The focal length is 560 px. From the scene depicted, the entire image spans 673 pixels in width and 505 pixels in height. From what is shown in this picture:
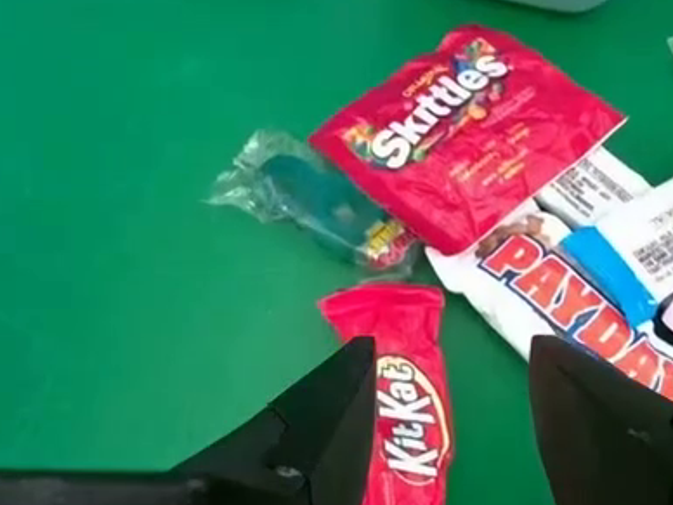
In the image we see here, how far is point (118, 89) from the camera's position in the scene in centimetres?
21.8

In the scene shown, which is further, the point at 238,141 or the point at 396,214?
the point at 238,141

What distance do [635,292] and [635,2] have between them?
0.410ft

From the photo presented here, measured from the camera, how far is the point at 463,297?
0.588 feet

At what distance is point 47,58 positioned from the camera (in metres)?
0.226

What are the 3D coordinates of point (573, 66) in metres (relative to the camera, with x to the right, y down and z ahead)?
(0.088, -0.069, 0.204)

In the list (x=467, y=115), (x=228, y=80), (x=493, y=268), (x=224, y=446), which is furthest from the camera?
(x=228, y=80)

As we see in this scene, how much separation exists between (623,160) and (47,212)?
20.2cm

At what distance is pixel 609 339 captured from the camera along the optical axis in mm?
153

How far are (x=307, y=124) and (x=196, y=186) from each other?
0.045 m

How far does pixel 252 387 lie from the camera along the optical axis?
17.7 cm

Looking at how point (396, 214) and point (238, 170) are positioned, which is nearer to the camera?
point (396, 214)

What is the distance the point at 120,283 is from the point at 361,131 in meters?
0.097

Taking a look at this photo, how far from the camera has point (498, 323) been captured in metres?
0.165

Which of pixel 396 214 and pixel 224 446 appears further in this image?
pixel 396 214

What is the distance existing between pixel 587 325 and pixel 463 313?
38mm

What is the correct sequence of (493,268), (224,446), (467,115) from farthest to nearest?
(467,115) → (493,268) → (224,446)

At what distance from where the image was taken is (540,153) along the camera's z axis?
182 millimetres

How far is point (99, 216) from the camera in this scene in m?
0.201

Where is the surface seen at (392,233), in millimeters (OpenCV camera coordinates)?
(18, -6, 180)

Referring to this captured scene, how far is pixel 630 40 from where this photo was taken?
0.672ft

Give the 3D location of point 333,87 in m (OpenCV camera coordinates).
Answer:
(-0.001, -0.061, 0.210)

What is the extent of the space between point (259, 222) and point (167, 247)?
3.2cm
